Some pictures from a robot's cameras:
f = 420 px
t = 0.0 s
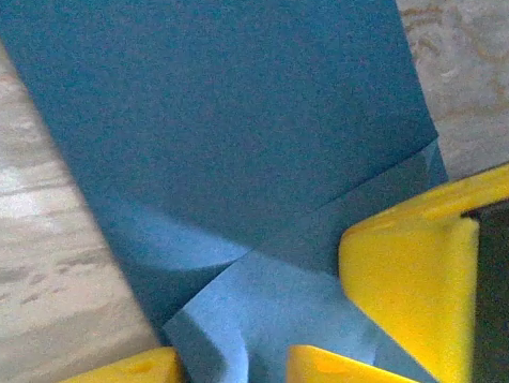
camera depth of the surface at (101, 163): 3.3 in
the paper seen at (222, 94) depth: 3.8 in
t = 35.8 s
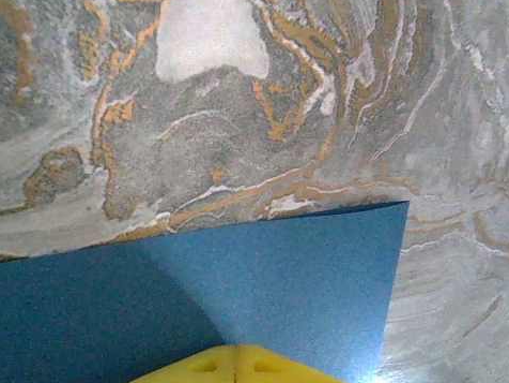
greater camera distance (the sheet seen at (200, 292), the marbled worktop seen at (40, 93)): The sheet
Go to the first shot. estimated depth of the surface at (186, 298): 3.7 in
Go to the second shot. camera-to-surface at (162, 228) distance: 2.9 in
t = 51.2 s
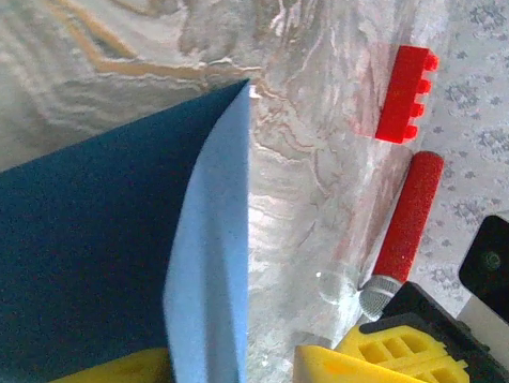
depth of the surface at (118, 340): 3.7 in
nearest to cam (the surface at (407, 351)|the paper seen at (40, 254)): The paper seen at (40, 254)
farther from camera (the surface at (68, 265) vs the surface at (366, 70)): The surface at (366, 70)
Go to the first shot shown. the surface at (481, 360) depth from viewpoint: 3.1 in
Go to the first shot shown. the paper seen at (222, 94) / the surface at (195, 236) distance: 1.3 in
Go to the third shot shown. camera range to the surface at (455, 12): 20.4 in
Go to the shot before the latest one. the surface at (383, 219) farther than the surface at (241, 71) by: 1.3 in
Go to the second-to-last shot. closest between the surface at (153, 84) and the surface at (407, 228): The surface at (153, 84)
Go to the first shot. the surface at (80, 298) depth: 3.3 in
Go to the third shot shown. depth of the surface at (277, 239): 7.2 in
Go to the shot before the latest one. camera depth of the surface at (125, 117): 2.5 in
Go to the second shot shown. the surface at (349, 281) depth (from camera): 4.2 in
